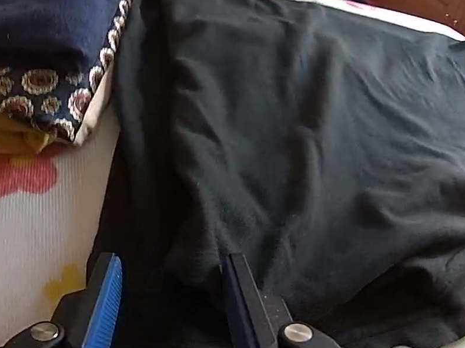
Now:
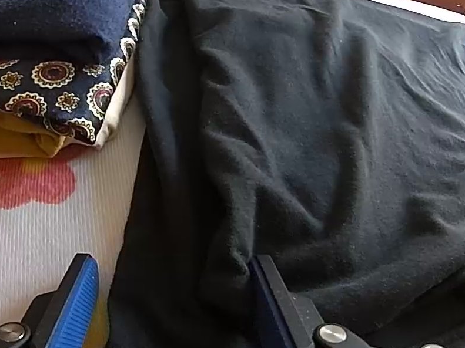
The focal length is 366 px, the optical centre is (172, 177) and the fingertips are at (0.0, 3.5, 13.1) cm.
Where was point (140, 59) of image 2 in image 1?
[118, 66]
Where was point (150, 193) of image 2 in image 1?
[121, 187]
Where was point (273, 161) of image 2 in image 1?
[231, 159]
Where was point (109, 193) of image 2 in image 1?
[86, 185]
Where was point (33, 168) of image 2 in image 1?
[21, 163]
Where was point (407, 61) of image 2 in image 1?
[374, 70]
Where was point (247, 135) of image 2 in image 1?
[211, 136]
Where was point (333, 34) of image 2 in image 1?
[301, 45]
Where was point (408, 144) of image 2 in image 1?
[364, 146]
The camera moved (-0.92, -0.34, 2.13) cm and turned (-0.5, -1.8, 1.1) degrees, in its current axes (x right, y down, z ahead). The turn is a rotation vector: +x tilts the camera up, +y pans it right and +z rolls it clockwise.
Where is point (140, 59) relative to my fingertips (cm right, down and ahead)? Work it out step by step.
In image 1: (118, 66)
Lens distortion: small
With the camera's turn undone = (118, 66) rotated by (0.5, 1.8, -1.1) degrees = (127, 64)
Parallax in x = 127 - 140 = -13 px
Pixels from centre = 127 - 172 = -45 px
Depth = (focal length · move right - pixels from centre · move ahead) / parallax = (366 · (-0.92) - (-45) · 2.13) / (-13) = (-336.72 - (-95.85)) / (-13) = -240.87 / (-13) = 18.5 cm
Right of the camera ≈ -1.7 cm
Down from the camera ≈ -6.2 cm
From the fingertips = (right, down, depth) - fingertips = (-1.7, -6.2, 18.5) - (0.0, 3.5, 13.1) = (-1.7, -9.7, 5.4) cm
Would the fingertips close on that exact spot? no
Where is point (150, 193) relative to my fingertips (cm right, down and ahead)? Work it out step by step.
In image 1: (121, 187)
Lens distortion: small
With the camera's turn undone = (121, 187) rotated by (0.5, 1.8, -1.1) degrees = (133, 185)
Parallax in x = 133 - 150 = -17 px
Pixels from centre = 133 - 172 = -39 px
Depth = (focal length · move right - pixels from centre · move ahead) / parallax = (366 · (-0.92) - (-39) · 2.13) / (-17) = (-336.72 - (-83.07)) / (-17) = -253.65 / (-17) = 14.9 cm
Right of the camera = (x - centre x) · depth / focal length = (150 - 172) · 14.9 / 366 = -0.9 cm
Down from the camera = (y - centre y) · depth / focal length = (193 - 177) · 14.9 / 366 = 0.7 cm
From the fingertips = (right, down, depth) - fingertips = (-0.9, 0.7, 14.9) - (0.0, 3.5, 13.1) = (-0.9, -2.8, 1.8) cm
Would the fingertips close on that exact spot? no
